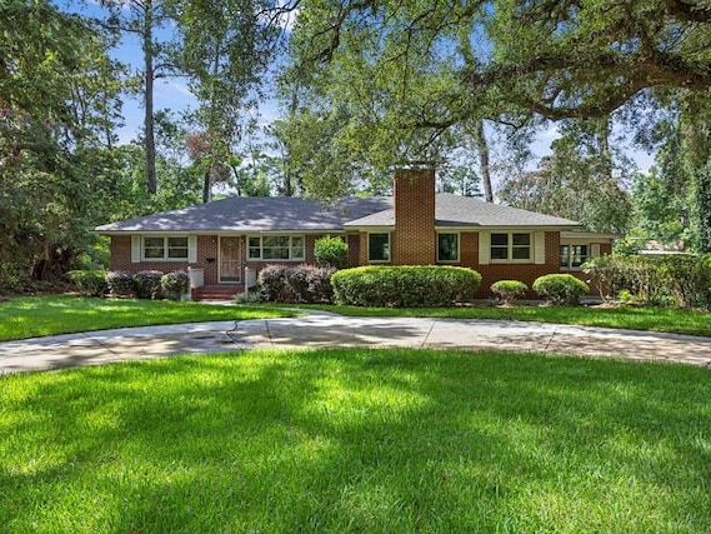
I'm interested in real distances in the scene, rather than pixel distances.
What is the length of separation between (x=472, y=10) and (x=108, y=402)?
851 cm

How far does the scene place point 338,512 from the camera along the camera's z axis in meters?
2.25

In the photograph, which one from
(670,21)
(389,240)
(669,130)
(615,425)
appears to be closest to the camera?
(615,425)

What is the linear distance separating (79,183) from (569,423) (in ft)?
60.5

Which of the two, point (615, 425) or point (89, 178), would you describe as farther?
point (89, 178)

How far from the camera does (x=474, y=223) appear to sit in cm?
1683

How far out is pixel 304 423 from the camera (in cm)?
345

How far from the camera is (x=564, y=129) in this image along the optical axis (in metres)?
11.6

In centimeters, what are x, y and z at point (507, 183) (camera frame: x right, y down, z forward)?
(936, -514, 2912)

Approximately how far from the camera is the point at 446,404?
3.91m

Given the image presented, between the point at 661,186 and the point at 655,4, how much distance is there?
37443 millimetres

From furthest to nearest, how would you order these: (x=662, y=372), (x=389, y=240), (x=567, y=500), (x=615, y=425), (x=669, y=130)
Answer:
1. (x=389, y=240)
2. (x=669, y=130)
3. (x=662, y=372)
4. (x=615, y=425)
5. (x=567, y=500)

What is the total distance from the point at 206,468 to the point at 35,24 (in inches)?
399

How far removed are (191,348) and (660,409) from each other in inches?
224

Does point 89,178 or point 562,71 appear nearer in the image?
point 562,71

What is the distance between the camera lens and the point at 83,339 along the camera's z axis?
7623 mm

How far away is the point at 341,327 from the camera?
9.21 metres

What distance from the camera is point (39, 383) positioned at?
465cm

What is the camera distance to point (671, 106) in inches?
427

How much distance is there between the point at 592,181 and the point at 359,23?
20.8 meters

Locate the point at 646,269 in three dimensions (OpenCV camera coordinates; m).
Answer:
(8.41, 0.07, 13.68)

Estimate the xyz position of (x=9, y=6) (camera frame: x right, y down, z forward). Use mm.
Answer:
(-6293, -4726, 8657)

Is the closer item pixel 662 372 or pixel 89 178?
pixel 662 372
